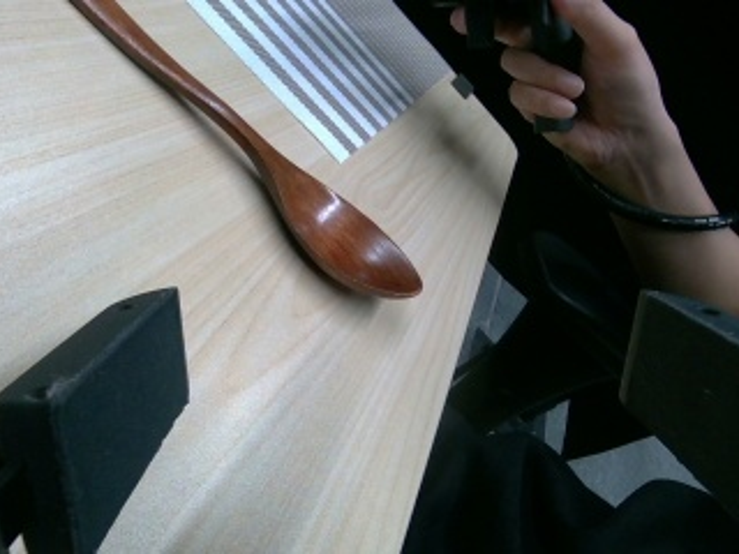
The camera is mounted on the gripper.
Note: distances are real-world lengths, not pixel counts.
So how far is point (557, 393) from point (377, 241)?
36.0 centimetres.

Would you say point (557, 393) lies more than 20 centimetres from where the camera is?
Yes.

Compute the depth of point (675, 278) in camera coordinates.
37.0 centimetres.

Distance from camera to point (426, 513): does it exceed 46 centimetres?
No.

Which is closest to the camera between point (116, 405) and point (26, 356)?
Point (116, 405).

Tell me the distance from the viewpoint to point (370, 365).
17.6 centimetres.

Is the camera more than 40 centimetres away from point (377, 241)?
No.

